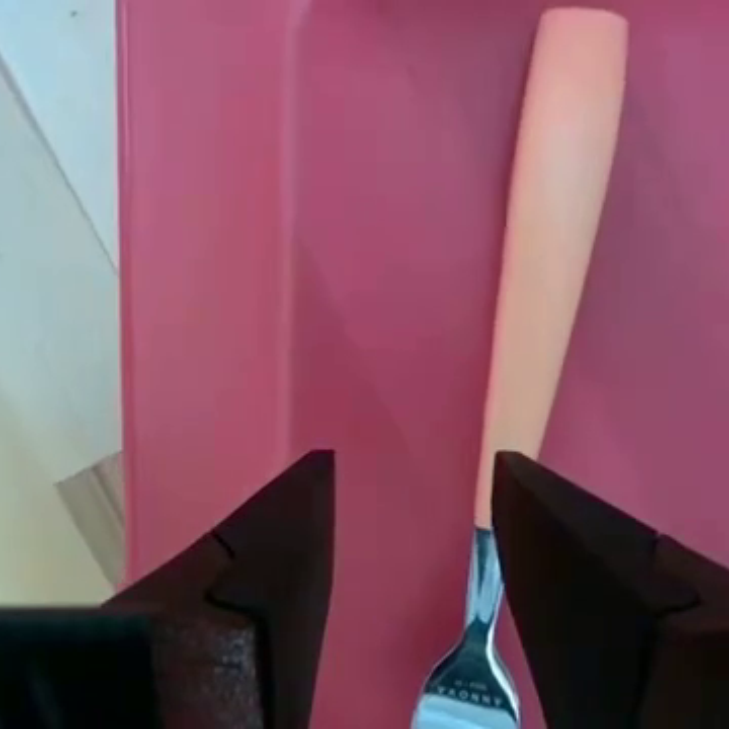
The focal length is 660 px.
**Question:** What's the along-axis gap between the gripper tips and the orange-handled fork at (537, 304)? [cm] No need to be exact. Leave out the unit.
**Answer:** 3

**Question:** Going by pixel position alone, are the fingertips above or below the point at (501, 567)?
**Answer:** above

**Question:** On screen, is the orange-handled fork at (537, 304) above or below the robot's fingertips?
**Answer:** above

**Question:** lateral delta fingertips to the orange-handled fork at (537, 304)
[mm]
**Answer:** 27 to the right

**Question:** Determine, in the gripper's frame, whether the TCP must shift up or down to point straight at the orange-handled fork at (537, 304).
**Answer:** up

